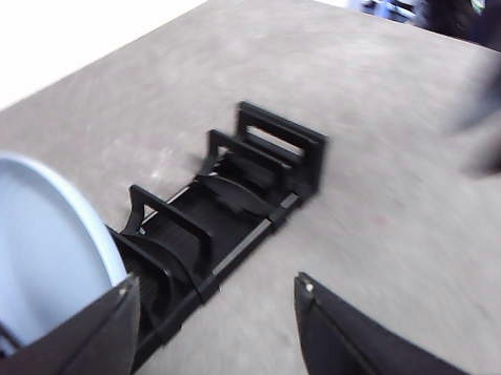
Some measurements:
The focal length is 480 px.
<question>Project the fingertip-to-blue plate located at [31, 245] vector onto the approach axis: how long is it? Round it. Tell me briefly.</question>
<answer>About 23 centimetres along the axis.</answer>
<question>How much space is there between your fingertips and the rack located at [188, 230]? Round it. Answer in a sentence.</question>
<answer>The gap is 30 centimetres.</answer>
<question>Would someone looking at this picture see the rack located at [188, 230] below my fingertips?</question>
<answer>No.</answer>
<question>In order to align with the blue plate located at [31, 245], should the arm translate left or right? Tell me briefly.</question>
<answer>Left.</answer>
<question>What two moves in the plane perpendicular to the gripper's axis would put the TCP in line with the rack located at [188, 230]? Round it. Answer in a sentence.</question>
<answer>It's 3 centimetres left and 11 centimetres down in the gripper's frame.</answer>
